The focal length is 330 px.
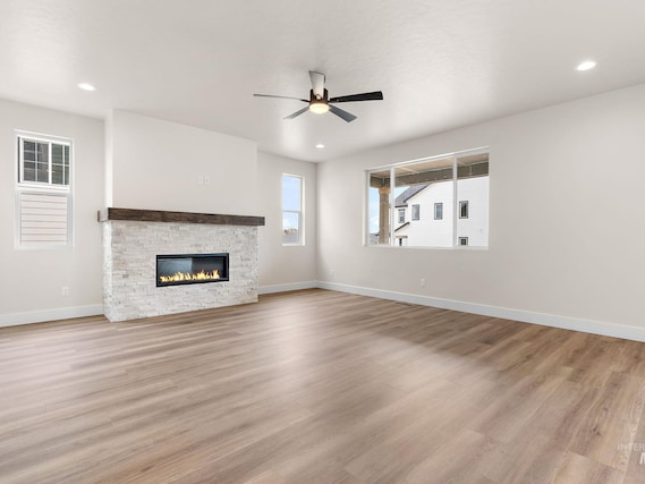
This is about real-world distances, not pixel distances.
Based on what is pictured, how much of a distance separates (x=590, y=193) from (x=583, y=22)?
2.27 m

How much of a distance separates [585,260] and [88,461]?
5.29 m

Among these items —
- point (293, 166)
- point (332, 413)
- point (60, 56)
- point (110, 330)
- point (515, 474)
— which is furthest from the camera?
point (293, 166)

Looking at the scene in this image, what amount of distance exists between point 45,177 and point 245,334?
381 centimetres

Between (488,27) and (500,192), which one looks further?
(500,192)

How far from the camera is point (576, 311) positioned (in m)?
4.22

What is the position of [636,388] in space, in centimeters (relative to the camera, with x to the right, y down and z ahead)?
(254, 118, 257)

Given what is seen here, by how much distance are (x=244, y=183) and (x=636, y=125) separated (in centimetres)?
578

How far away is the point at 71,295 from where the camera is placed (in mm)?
5140

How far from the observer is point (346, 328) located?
4435 millimetres

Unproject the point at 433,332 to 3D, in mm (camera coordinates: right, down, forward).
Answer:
(1433, 1165, 4202)

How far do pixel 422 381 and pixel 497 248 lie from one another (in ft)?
10.1

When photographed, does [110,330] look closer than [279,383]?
No

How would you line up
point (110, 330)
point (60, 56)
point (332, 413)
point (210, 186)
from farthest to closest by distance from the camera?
1. point (210, 186)
2. point (110, 330)
3. point (60, 56)
4. point (332, 413)

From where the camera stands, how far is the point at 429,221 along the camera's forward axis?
6.04 m

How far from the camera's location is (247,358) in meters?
3.34

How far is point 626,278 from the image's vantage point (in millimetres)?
3856

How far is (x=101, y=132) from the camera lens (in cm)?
538

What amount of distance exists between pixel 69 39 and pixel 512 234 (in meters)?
5.69

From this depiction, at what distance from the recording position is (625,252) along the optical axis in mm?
3864

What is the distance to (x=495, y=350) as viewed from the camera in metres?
3.48

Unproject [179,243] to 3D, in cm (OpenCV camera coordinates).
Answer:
(-229, 2, 546)
